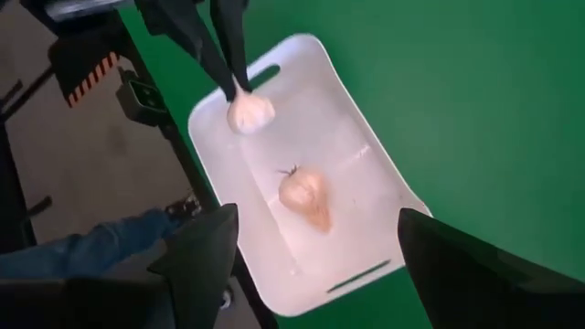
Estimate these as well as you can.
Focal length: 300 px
How far left/right must the TCP travel to sit in line with the garlic bulb @ column 249, row 111? Use cm.
4.1 cm left, approximately.
what's the forward distance to the garlic bulb @ column 249, row 111 from the fingertips along the gripper's axis
Use cm.
Still 10.5 cm.
